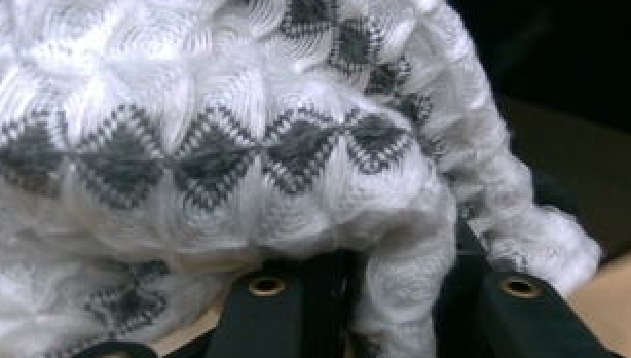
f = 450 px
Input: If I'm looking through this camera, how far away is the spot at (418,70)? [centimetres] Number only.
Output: 7.7
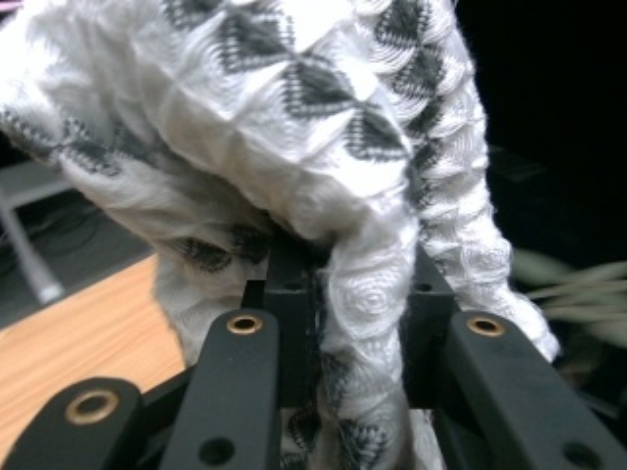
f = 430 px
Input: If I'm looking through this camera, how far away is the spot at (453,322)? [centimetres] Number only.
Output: 7.3
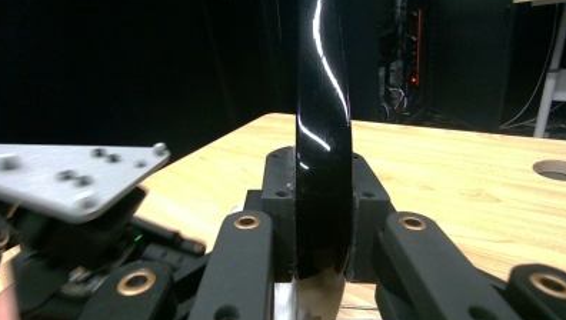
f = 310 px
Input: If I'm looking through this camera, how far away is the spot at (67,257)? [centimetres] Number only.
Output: 14.2
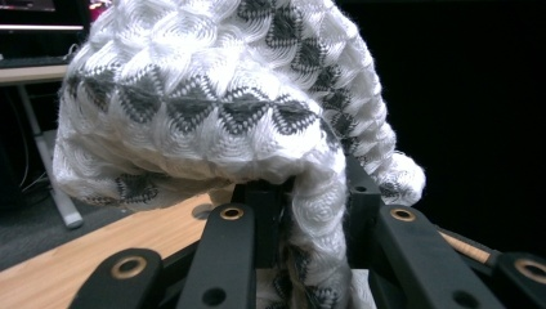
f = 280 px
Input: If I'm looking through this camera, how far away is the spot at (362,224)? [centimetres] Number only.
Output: 7.7
